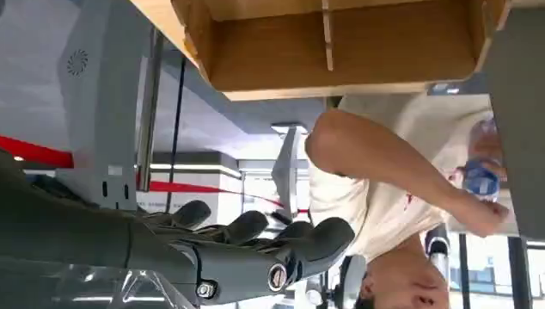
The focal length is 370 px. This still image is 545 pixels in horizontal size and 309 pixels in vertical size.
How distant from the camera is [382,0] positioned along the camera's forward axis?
0.279 metres

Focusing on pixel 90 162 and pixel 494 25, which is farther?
pixel 90 162

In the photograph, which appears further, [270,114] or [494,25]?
[270,114]

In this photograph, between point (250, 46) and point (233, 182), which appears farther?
point (233, 182)

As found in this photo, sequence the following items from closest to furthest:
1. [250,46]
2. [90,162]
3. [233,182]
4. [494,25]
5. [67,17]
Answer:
[494,25]
[250,46]
[90,162]
[67,17]
[233,182]

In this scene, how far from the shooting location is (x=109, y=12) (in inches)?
45.36

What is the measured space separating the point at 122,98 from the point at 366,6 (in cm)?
106.4

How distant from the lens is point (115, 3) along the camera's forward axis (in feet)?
3.867

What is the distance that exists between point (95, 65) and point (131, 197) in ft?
1.431

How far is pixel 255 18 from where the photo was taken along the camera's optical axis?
30.0cm

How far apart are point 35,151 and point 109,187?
232 millimetres

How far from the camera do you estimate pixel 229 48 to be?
0.299 meters

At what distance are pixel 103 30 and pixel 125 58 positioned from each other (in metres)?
0.110

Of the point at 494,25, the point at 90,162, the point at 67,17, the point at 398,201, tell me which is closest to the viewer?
the point at 494,25

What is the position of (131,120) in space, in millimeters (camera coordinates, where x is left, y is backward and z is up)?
(478, -1215, 113)

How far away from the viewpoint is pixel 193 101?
10.094 feet

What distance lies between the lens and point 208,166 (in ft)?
16.822

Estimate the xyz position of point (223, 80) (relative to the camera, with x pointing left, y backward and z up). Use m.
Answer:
(0.040, -0.294, 0.059)

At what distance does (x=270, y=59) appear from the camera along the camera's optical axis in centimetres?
28.9

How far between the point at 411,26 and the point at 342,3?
0.173 feet

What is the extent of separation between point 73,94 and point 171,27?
0.828 metres

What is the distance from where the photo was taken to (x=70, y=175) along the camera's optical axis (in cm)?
107.8

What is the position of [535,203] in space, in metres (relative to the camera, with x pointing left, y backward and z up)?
(-0.212, -0.321, -0.039)
